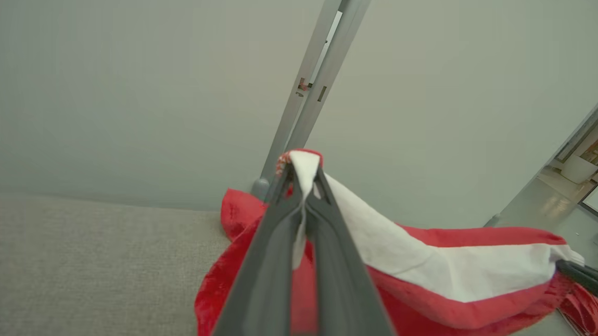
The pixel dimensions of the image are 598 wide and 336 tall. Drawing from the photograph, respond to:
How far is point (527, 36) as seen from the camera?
571 mm

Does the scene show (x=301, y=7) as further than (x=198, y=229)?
Yes

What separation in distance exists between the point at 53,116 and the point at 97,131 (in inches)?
2.87

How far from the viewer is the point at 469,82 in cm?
60.1

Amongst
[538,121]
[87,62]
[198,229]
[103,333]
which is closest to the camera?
[103,333]

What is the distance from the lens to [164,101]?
0.460 metres

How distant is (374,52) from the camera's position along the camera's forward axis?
504 mm

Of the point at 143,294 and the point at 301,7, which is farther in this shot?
the point at 301,7

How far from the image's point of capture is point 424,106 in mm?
609

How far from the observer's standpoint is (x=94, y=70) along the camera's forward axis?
403 millimetres

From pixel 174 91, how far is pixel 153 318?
1.266 ft

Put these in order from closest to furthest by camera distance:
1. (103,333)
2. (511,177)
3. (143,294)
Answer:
(103,333), (143,294), (511,177)

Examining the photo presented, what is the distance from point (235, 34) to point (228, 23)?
0.069 ft

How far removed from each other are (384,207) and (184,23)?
689 millimetres

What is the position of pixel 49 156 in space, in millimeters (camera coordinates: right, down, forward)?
(-488, -21, 465)

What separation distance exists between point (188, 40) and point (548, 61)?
86.6 cm

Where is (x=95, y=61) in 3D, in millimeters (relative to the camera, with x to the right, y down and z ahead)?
(-341, -179, 396)

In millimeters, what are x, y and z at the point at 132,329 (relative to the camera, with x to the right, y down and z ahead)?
(-121, 119, 183)

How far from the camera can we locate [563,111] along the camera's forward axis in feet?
2.392

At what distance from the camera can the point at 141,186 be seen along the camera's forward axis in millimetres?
549

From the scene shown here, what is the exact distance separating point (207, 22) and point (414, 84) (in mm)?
447

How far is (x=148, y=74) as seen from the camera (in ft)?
1.405
